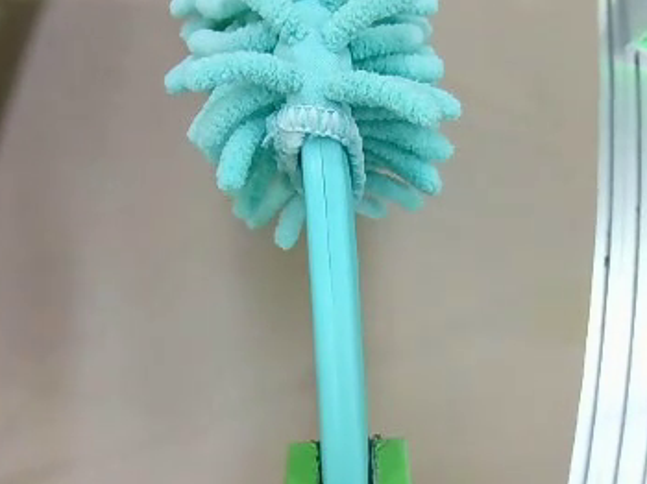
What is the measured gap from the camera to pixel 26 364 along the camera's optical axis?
1.279ft

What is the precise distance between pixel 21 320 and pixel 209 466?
15.2 cm

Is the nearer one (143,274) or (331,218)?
(331,218)

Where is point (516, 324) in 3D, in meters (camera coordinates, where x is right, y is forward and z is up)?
(0.122, 0.411, -0.051)

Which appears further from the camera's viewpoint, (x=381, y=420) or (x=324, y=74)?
(x=381, y=420)

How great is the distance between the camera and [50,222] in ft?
1.354

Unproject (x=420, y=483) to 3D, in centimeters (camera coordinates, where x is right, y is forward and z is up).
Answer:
(5.9, 38.5, -14.5)

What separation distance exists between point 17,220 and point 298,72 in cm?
33.4

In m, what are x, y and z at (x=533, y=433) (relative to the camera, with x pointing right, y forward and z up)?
(0.132, 0.395, -0.118)

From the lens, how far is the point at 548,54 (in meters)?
0.461

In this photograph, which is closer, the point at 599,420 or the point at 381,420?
the point at 381,420

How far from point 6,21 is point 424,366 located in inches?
15.31

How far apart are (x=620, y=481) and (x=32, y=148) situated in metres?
0.539

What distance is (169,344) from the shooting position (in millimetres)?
398

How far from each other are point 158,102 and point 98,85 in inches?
1.80

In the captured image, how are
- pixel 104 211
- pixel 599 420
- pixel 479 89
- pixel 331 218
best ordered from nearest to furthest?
pixel 331 218
pixel 104 211
pixel 479 89
pixel 599 420

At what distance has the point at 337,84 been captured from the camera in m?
0.143

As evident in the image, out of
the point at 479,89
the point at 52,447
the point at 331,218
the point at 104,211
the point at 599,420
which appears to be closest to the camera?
the point at 331,218

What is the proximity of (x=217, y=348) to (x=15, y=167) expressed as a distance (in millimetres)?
187

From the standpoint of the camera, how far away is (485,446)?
39.2 centimetres

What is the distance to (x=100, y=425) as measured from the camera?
38.3 centimetres

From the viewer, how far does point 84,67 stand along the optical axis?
1.446 feet

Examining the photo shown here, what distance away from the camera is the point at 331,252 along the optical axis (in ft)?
0.446
